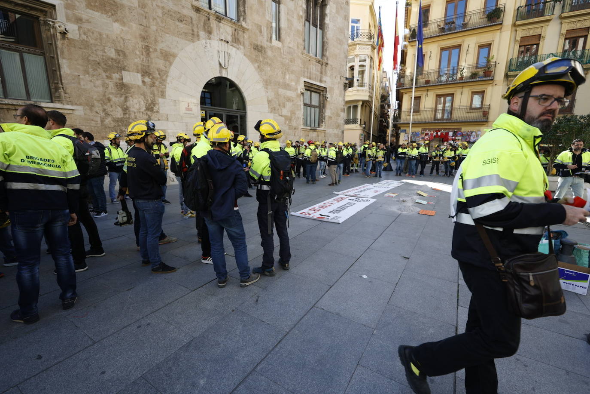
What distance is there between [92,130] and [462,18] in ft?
99.9

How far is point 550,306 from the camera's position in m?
1.42

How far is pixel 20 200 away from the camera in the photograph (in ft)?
8.37

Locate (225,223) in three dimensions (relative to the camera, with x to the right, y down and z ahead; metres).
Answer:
(-0.86, 0.33, 3.25)

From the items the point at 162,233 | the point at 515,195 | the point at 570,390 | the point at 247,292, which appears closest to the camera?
the point at 515,195

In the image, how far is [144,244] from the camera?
3.93m

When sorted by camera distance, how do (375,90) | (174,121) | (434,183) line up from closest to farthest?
(174,121), (434,183), (375,90)

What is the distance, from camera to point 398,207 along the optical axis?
312 inches

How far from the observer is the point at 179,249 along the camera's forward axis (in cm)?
467

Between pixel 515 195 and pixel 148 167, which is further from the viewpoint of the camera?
pixel 148 167

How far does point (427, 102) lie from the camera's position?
87.2ft

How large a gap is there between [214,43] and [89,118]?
6.21 meters

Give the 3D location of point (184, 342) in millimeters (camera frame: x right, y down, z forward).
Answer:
(-1033, 1358, 2453)

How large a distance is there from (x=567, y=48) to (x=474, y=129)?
8.23m

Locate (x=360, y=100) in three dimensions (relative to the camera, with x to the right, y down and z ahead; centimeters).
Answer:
(801, -1172, 3192)

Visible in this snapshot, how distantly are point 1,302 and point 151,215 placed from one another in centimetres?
180

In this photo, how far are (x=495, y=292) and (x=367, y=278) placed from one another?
2.21m

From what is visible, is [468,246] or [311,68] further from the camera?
[311,68]

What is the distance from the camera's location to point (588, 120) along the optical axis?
11906 millimetres

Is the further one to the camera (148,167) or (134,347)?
(148,167)

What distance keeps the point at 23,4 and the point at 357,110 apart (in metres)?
30.3

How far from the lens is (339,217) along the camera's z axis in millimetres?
6633

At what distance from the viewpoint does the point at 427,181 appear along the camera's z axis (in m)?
14.0
